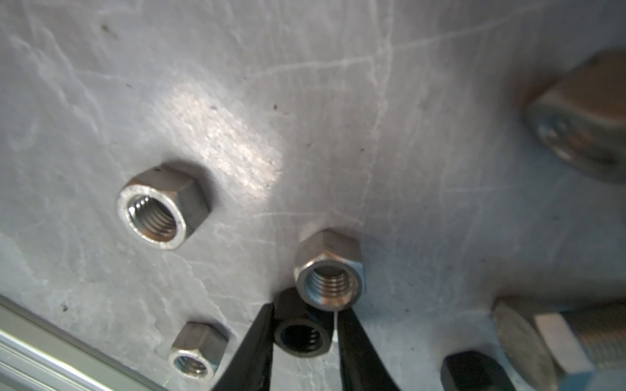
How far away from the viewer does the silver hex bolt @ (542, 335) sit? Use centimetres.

The camera is 6.6 cm from the silver hex bolt @ (542, 335).

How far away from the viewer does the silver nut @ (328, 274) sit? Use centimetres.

The camera is 8.3 cm from the silver nut @ (328, 274).

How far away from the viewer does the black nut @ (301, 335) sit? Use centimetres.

The camera is 9.0 cm from the black nut @ (301, 335).

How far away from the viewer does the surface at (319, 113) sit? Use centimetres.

The camera is 6.4 cm from the surface at (319, 113).

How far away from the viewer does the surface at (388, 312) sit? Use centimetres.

The camera is 9.3 cm from the surface at (388, 312).

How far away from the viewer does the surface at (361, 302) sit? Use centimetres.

The camera is 9.2 cm from the surface at (361, 302).

